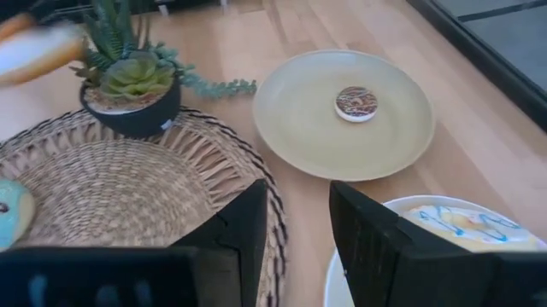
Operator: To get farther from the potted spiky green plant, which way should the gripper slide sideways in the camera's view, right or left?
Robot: right
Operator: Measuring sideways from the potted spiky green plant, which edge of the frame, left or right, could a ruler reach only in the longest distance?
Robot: right
